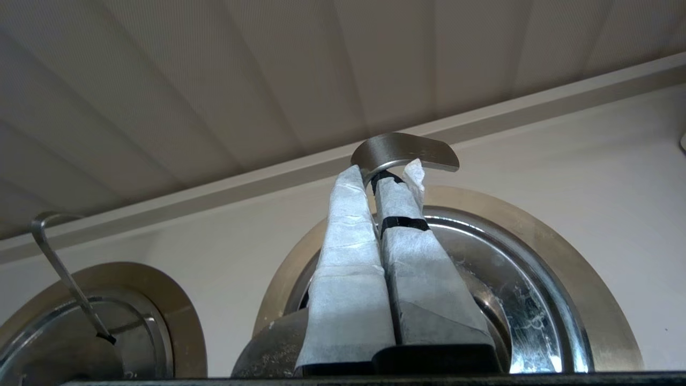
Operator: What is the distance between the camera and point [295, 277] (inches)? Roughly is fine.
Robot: 13 inches
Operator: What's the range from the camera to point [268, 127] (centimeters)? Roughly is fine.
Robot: 36 centimeters
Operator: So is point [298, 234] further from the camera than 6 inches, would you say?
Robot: Yes
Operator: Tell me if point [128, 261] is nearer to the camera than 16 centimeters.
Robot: No
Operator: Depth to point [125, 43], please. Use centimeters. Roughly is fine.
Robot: 27 centimeters
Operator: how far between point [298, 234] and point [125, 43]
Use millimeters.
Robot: 223 millimeters
